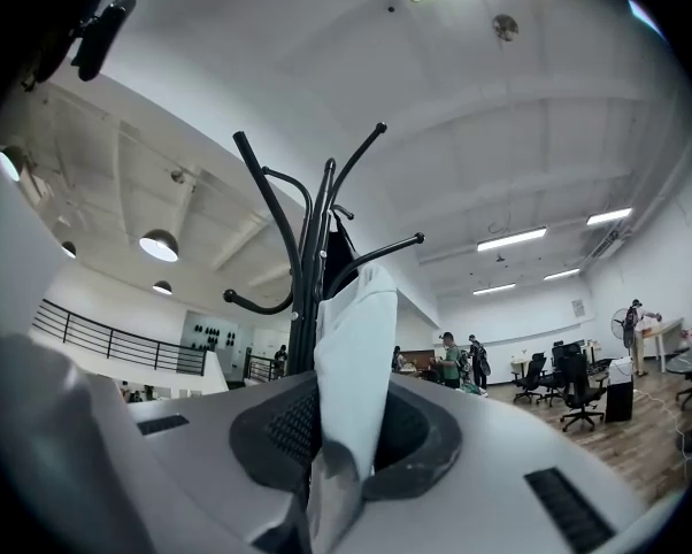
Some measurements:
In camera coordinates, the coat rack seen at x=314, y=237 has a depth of 28.2 cm.
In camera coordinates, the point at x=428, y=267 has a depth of 415.1 cm.
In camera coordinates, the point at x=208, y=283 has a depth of 490.3 cm.
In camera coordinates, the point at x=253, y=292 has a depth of 613.3 cm.
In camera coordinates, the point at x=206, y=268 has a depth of 491.2 cm.
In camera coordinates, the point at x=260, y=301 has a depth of 623.4 cm.
